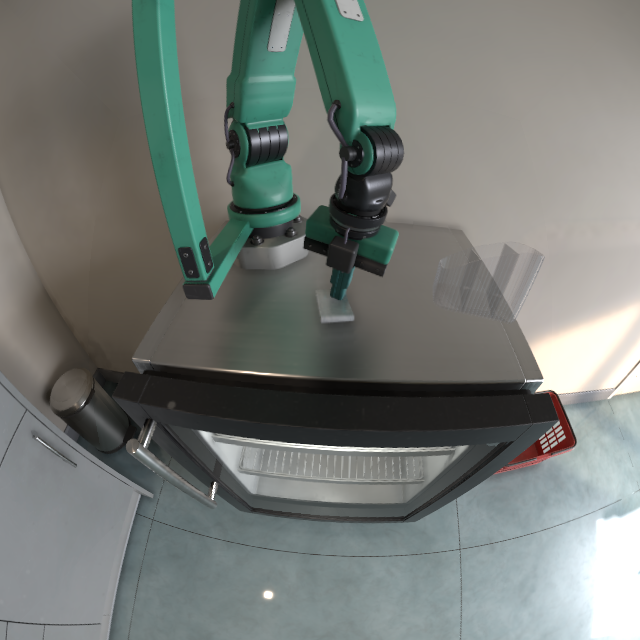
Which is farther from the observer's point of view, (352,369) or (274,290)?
(274,290)

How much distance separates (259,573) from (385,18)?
1.572 meters

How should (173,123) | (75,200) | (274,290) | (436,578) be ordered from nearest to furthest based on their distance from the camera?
(173,123)
(274,290)
(75,200)
(436,578)

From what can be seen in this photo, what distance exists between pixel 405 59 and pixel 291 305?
539 mm

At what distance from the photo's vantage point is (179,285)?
0.493 meters

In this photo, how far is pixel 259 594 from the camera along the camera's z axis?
2.290ft

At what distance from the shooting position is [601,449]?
951 millimetres

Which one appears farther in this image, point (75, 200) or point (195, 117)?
point (75, 200)

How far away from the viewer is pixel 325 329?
16.09 inches

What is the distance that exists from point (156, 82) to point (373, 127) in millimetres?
216

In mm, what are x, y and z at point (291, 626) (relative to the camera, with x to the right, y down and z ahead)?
(-96, 1035, 610)

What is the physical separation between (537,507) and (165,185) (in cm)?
155.3

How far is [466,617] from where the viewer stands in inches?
22.51

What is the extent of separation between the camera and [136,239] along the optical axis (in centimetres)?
74.8

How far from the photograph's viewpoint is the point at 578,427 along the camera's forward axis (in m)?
1.075

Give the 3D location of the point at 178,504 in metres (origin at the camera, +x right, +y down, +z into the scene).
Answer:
(-0.567, 0.739, 0.931)

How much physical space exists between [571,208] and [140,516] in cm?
182.1

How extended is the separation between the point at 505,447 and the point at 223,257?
1.585ft

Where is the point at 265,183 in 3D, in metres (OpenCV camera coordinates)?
(-0.090, -0.226, 0.449)

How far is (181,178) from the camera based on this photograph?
0.252 meters

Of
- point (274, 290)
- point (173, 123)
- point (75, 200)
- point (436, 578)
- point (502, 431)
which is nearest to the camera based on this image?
point (173, 123)

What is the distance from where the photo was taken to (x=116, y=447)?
1.055 meters

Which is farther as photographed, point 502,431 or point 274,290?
point 274,290
